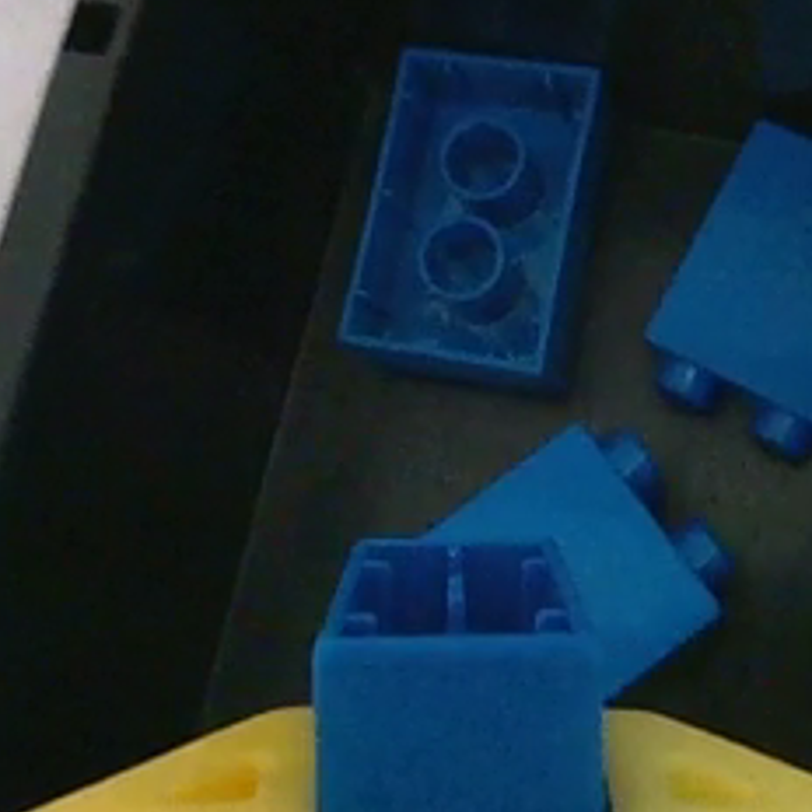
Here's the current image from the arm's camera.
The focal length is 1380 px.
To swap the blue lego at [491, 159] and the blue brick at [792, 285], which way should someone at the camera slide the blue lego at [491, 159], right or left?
right
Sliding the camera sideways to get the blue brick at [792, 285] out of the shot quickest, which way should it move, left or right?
left
